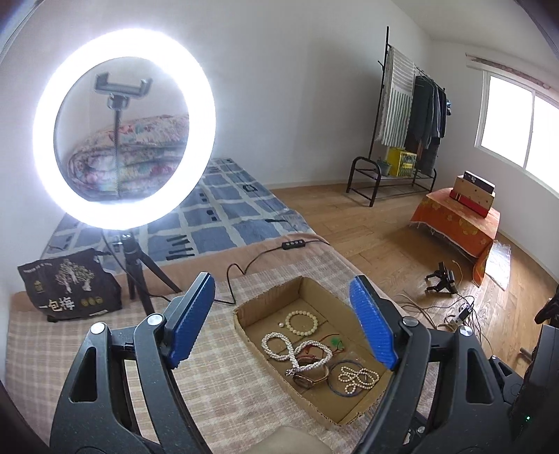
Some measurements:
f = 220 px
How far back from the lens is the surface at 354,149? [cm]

~204.7 centimeters

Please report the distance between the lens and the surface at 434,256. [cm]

~117.1 centimeters

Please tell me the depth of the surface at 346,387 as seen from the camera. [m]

~0.254 meters

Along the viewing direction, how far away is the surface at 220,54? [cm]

~108.4 centimeters

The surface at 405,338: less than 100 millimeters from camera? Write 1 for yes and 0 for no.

1

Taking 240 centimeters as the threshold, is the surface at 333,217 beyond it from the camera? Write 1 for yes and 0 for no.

0

